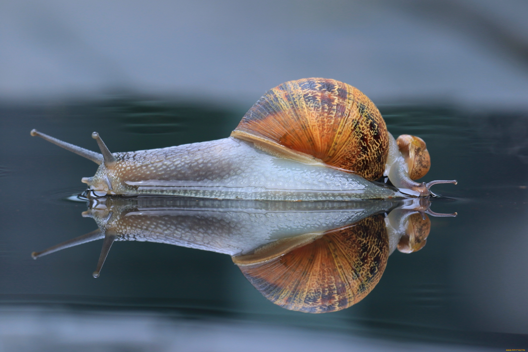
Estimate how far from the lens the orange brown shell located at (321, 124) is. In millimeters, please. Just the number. 149
